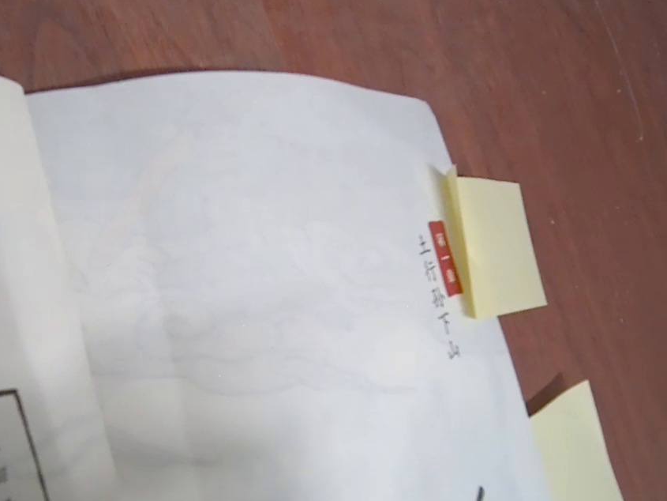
Can you tell how far the book at (234, 313) is from the camera?
Answer:
Around 13.5 centimeters.
Is the spot at pixel (630, 276) less than 60 centimeters from the camera? Return a boolean.
Answer:
True
At what distance from the camera does the spot at pixel (459, 400) appear?
Answer:
Around 19.1 centimeters.
